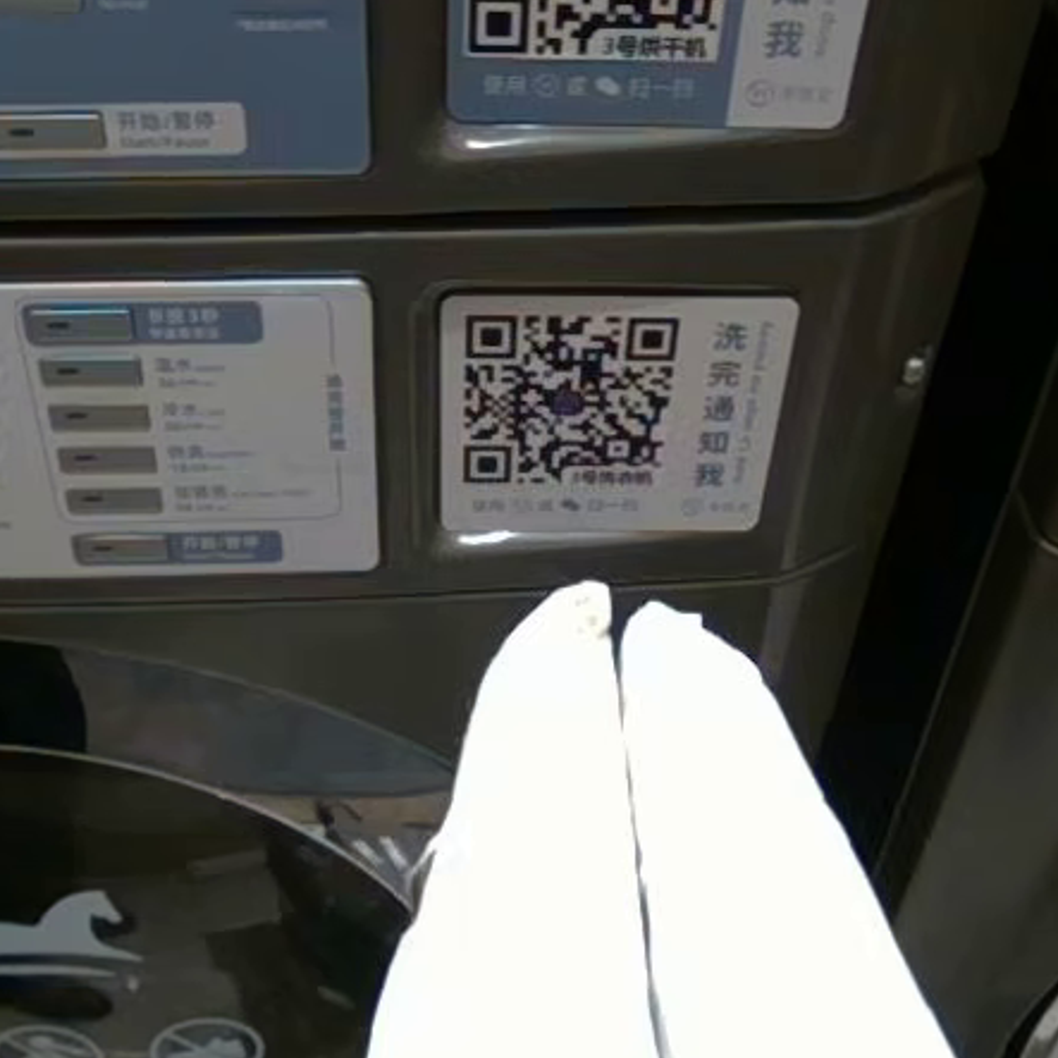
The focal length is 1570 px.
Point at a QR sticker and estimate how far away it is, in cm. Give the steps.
Location: (614, 409)
Opposite edges: (440, 421), (777, 421)
Apparent span = 777 - 440 = 337 px
True span ~ 10.2 cm
Depth = focal length * true span / apparent span = 1570 * 10.2 / 337 = 47.5 cm
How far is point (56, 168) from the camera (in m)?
0.392
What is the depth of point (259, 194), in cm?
40.1
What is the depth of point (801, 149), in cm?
40.4
